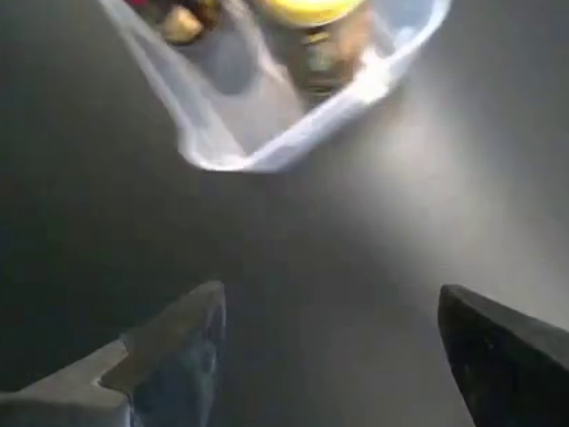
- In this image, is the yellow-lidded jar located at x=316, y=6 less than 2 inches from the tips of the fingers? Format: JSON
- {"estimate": false}
